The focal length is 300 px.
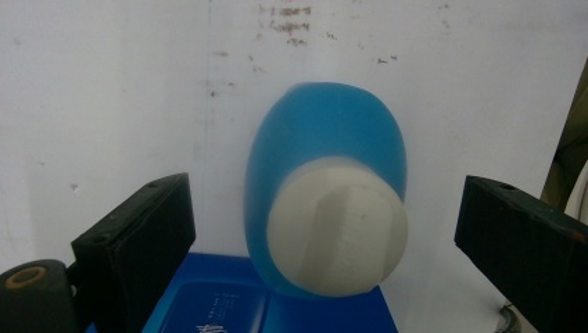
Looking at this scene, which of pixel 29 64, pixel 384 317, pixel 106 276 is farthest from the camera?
pixel 29 64

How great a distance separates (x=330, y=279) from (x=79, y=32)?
0.897 feet

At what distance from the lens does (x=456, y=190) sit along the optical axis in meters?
0.27

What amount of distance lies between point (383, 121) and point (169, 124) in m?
0.18

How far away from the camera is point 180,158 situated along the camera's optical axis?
256 millimetres

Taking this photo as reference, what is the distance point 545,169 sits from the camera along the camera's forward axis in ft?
0.86

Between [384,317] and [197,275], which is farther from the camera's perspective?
[197,275]

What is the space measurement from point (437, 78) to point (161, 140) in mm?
233

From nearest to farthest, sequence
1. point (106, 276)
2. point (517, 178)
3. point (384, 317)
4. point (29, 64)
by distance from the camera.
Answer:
point (106, 276) < point (384, 317) < point (29, 64) < point (517, 178)

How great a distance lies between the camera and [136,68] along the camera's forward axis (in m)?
0.24

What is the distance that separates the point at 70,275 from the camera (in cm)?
6.0

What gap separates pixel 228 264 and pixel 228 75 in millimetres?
160

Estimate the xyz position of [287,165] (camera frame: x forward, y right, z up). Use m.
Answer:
(0.081, -0.002, 0.000)

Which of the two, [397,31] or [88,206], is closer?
[397,31]

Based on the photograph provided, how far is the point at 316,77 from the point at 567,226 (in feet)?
0.66

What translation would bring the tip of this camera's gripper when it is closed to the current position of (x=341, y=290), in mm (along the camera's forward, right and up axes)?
(-45, 1, -21)

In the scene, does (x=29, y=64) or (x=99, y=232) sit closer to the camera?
(x=99, y=232)

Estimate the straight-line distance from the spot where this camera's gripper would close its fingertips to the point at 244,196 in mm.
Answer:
154

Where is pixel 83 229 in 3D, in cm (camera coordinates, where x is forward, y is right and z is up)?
(27.3, -19.2, -5.7)

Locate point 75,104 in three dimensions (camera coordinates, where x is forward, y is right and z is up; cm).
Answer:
(24.5, -18.0, 5.1)

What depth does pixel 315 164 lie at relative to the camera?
0.07 meters

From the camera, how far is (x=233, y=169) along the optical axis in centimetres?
25.8

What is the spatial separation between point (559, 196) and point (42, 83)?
0.59 m

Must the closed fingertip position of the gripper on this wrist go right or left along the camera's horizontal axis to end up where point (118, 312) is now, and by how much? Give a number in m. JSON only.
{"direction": "left", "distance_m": 0.047}

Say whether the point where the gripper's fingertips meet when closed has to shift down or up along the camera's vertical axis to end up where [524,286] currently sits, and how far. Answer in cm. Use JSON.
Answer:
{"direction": "down", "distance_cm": 2.1}

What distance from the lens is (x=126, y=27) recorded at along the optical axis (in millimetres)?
231

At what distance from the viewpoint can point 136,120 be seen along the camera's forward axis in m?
0.25
